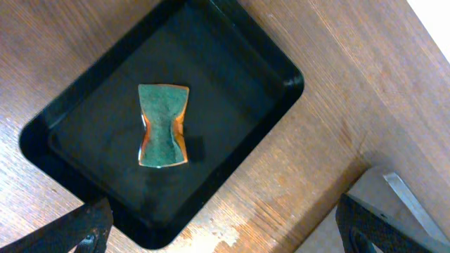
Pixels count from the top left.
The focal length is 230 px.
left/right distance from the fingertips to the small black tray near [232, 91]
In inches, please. 0.3 inches to the right, more or less.
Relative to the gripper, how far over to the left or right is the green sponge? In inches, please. Probably 2.7 inches to the left.
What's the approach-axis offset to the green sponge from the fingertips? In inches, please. 6.2 inches ahead.
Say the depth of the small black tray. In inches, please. The camera is 11.9 inches from the small black tray.
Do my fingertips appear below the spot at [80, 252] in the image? No.
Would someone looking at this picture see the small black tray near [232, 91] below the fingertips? No.
